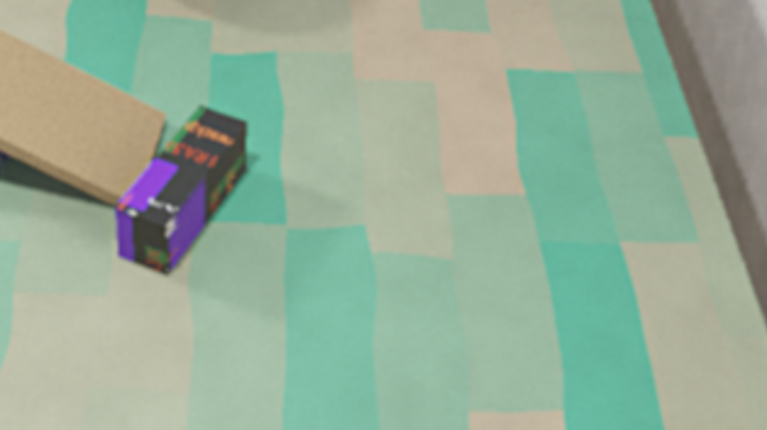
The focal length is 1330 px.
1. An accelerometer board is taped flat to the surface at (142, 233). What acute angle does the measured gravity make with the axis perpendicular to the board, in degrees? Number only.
89
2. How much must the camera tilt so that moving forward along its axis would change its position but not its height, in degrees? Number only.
44
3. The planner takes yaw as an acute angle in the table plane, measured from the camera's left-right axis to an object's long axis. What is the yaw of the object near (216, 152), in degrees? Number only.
68
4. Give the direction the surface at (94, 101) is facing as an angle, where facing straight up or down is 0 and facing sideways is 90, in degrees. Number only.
26
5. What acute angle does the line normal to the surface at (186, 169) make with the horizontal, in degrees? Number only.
89
